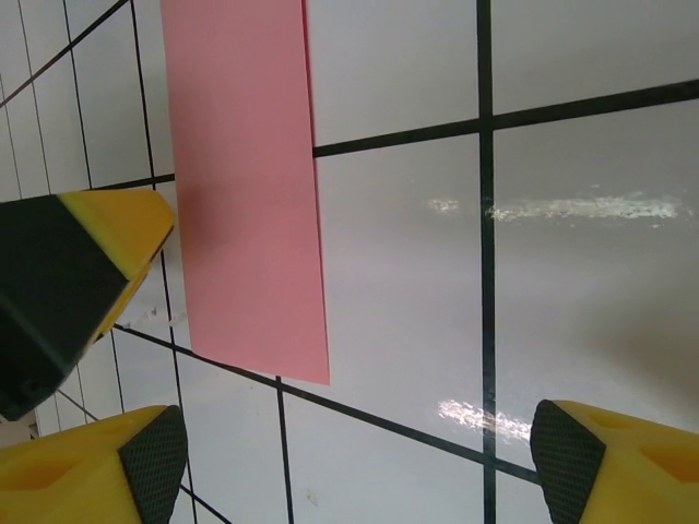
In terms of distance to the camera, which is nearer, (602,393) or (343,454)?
(602,393)

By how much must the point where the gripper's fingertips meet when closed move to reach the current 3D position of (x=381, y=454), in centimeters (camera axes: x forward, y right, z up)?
(6.8, 1.0, -3.6)

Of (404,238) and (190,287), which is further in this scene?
(190,287)

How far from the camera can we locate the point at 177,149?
0.736 ft

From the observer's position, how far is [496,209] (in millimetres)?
119

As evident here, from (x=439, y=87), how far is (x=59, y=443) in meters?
0.123

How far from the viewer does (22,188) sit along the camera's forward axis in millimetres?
435

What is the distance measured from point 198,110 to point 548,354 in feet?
0.606

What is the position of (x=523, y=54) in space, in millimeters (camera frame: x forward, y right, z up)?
(108, 44, 54)

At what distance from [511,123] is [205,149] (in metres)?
0.147

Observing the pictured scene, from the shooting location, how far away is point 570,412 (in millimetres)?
80

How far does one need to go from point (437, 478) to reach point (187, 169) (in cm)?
18.3

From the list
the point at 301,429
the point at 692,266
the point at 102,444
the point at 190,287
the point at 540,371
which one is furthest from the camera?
the point at 190,287

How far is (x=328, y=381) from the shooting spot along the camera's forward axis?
175mm

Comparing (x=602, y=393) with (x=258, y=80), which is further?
(x=258, y=80)

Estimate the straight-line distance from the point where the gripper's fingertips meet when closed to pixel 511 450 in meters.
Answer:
0.060

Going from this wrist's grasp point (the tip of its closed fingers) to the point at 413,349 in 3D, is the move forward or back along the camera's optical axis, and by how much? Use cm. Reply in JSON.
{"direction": "forward", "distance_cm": 5.2}

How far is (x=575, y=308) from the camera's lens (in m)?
0.109

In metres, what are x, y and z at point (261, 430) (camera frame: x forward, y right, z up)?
(0.212, -0.043, -0.081)

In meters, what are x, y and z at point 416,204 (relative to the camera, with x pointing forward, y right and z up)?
(0.135, 0.021, 0.019)

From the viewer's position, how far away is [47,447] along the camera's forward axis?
7.1 cm

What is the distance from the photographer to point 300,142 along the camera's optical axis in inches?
6.48

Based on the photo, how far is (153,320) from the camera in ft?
0.902

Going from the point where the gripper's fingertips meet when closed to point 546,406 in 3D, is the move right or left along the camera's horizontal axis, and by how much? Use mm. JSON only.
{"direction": "right", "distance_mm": 38}

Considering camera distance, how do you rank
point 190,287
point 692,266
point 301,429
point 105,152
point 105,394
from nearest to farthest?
point 692,266 < point 301,429 < point 190,287 < point 105,152 < point 105,394

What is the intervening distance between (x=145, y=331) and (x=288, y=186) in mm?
177

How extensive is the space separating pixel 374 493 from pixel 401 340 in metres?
0.067
